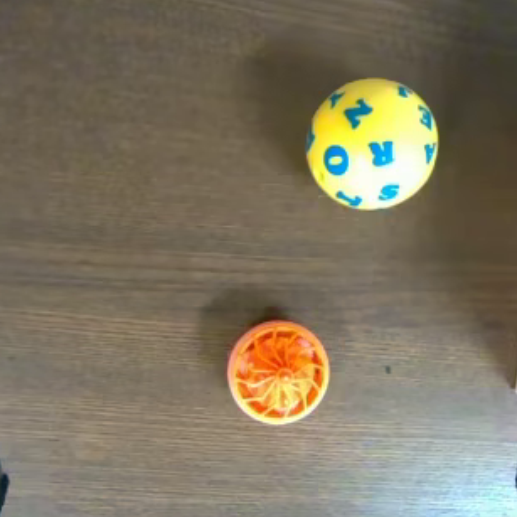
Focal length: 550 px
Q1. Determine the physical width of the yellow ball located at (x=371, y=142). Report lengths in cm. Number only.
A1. 6.2

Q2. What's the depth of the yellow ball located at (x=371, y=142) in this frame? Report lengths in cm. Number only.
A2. 25.2

